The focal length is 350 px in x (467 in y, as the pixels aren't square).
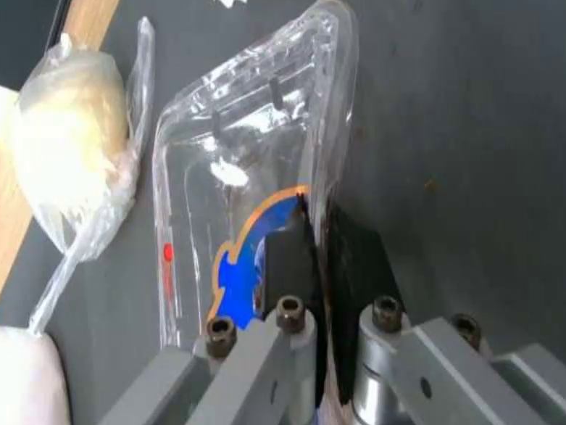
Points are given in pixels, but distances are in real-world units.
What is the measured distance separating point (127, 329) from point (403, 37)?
0.206 metres

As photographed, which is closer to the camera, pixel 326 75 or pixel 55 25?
pixel 326 75

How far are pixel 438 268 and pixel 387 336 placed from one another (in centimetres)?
3.3

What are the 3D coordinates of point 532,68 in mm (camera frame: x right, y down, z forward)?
(69, -30, 97)

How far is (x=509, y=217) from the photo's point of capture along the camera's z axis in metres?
0.097

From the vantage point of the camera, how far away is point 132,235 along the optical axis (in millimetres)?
235

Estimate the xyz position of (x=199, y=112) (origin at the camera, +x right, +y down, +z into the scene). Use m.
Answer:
(-0.043, -0.039, 0.183)

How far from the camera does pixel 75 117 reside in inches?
8.58

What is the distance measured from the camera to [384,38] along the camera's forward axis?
5.01 inches

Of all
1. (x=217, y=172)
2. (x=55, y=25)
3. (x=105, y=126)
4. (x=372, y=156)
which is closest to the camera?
(x=372, y=156)

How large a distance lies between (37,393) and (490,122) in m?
0.345

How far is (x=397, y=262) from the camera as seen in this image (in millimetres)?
117

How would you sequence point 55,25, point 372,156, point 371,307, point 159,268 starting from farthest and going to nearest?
1. point 55,25
2. point 159,268
3. point 372,156
4. point 371,307

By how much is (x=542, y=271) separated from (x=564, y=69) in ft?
0.133

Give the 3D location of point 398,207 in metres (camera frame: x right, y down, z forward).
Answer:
(0.039, -0.001, 0.119)

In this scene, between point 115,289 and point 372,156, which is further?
point 115,289

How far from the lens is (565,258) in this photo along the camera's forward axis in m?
0.089

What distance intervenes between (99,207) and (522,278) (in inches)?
8.89

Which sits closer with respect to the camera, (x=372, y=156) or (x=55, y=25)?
(x=372, y=156)

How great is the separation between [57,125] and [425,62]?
210 mm

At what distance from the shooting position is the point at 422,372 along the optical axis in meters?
0.075

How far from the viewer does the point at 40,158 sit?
220 millimetres

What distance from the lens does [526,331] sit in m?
0.093
